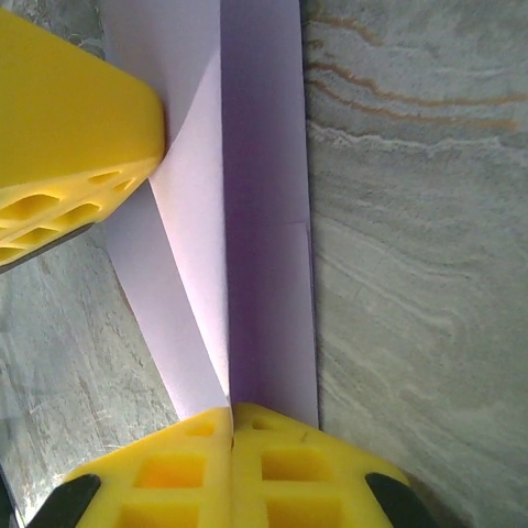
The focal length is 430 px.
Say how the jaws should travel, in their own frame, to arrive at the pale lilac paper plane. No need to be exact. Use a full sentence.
From the current fingertip position, the pale lilac paper plane is reached by moving 1 cm to the left, 3 cm up and 3 cm forward.
